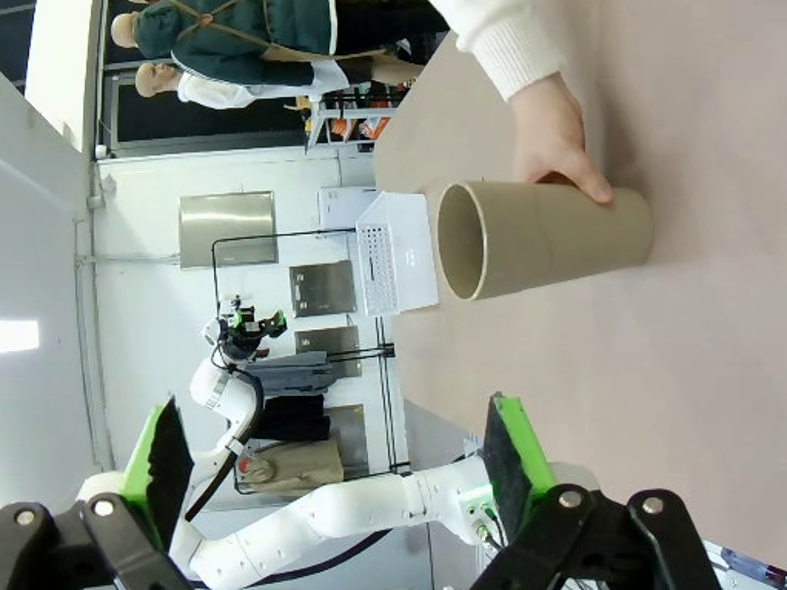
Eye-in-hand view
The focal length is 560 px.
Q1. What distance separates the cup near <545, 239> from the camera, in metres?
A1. 0.37 m

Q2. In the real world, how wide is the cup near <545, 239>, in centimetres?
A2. 7 cm

